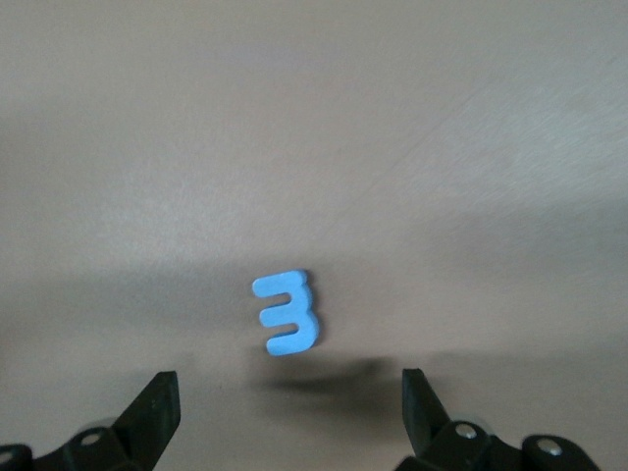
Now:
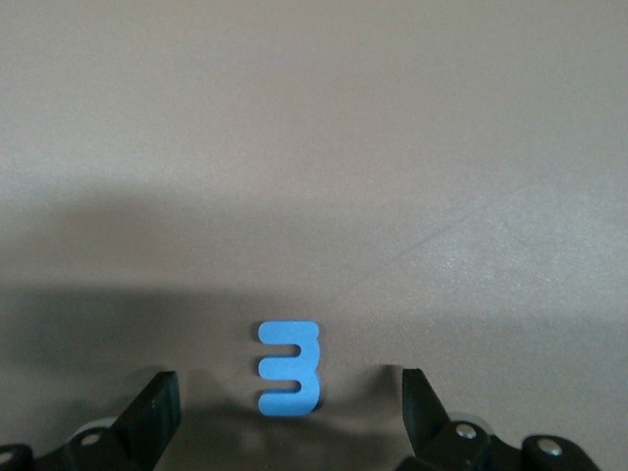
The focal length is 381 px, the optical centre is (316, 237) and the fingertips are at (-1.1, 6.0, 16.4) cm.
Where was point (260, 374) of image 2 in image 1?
[262, 324]
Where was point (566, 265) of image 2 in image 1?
[529, 164]
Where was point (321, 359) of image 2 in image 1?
[311, 300]
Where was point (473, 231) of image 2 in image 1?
[431, 152]
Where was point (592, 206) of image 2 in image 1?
[549, 96]
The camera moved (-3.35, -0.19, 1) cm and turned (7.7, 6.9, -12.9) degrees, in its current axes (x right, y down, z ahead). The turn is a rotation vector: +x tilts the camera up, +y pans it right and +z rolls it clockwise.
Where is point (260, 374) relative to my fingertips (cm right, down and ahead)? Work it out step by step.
Same point in image 1: (262, 324)
Lens distortion: small
Corrected for the turn = (262, 324) rotated by (-7.7, -6.9, 12.9) degrees = (186, 362)
Disparity in x = 186 - 260 = -74 px
Pixels from centre = 186 - 316 = -130 px
Depth = (focal length × move right - pixels from centre × move ahead) / disparity = (381 × (-3.35) - (-130) × 1) / (-74) = (-1276.35 - (-130)) / (-74) = -1146.35 / (-74) = 15.5 cm
Right of the camera = (x - centre x) × depth / focal length = (260 - 316) × 15.5 / 381 = -2.3 cm
Down from the camera = (y - centre y) × depth / focal length = (374 - 237) × 15.5 / 381 = 5.6 cm
From the fingertips = (right, down, depth) - fingertips = (-2.3, 5.6, 15.5) - (-1.1, 6.0, 16.4) = (-1.2, -0.4, -0.9) cm
Would the fingertips close on that exact spot? yes
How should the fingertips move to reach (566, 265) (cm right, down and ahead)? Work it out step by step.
Same point in image 1: (529, 164)
Lens distortion: small
Corrected for the turn = (529, 164) rotated by (-7.7, -6.9, 12.9) degrees = (476, 259)
Disparity in x = 476 - 566 = -90 px
Pixels from centre = 476 - 316 = 160 px
Depth = (focal length × move right - pixels from centre × move ahead) / disparity = (381 × (-3.35) - 160 × 1) / (-90) = (-1276.35 - 160) / (-90) = -1436.35 / (-90) = 16.0 cm
Right of the camera = (x - centre x) × depth / focal length = (566 - 316) × 16.0 / 381 = 10.5 cm
Down from the camera = (y - centre y) × depth / focal length = (265 - 237) × 16.0 / 381 = 1.2 cm
From the fingertips = (right, down, depth) - fingertips = (10.5, 1.2, 16.0) - (-1.1, 6.0, 16.4) = (11.6, -4.8, -0.4) cm
Would the fingertips close on that exact spot? no
